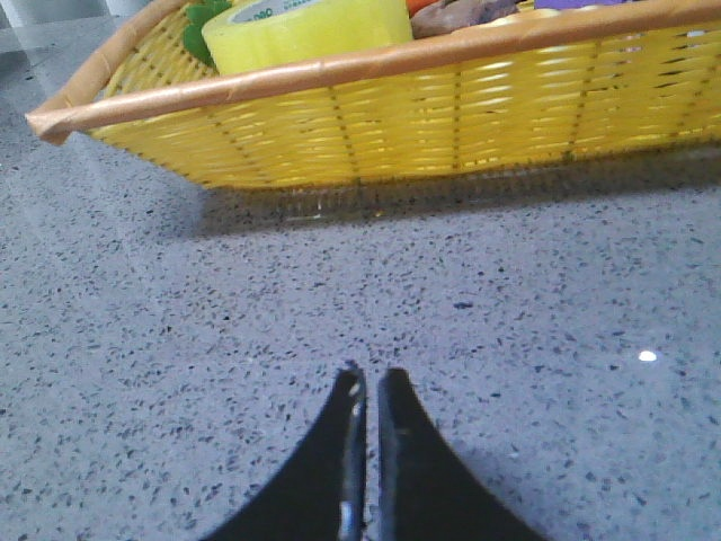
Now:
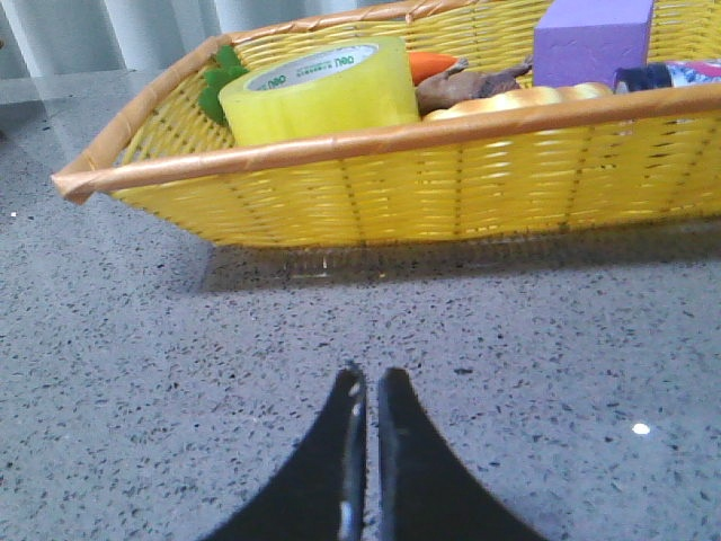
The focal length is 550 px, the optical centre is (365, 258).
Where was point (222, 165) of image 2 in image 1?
[203, 96]
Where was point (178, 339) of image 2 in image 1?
[170, 284]
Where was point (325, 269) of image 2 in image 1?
[319, 210]
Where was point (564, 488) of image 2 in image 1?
[568, 417]
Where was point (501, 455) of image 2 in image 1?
[503, 386]
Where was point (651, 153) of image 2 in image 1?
[660, 71]
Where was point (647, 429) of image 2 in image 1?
[653, 357]
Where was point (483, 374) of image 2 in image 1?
[484, 308]
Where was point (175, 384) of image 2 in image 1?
[168, 328]
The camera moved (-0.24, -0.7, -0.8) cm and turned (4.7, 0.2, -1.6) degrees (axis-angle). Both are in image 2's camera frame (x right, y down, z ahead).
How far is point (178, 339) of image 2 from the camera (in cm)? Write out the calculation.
Same point in image 1: (170, 284)
Lens distortion: small
Corrected for the turn = (170, 284) rotated by (-4.7, -0.2, 1.6) degrees = (165, 324)
Disparity in y = 324 - 339 = -15 px
Pixels from centre = 324 - 258 = 66 px
Depth = (focal length × move down - pixels from centre × move ahead) / disparity = (550 × (-0.7) - 66 × (-0.8)) / (-15) = (-385 - (-52.8)) / (-15) = -332.2 / (-15) = 22.1 cm
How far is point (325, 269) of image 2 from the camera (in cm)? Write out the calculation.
Same point in image 1: (319, 210)
Lens distortion: small
Corrected for the turn = (319, 210) rotated by (-4.7, -0.2, 1.6) degrees = (318, 254)
Disparity in y = 254 - 269 = -15 px
Pixels from centre = 254 - 258 = -4 px
Depth = (focal length × move down - pixels from centre × move ahead) / disparity = (550 × (-0.7) - (-4) × (-0.8)) / (-15) = (-385 - 3.2) / (-15) = -388.2 / (-15) = 25.9 cm
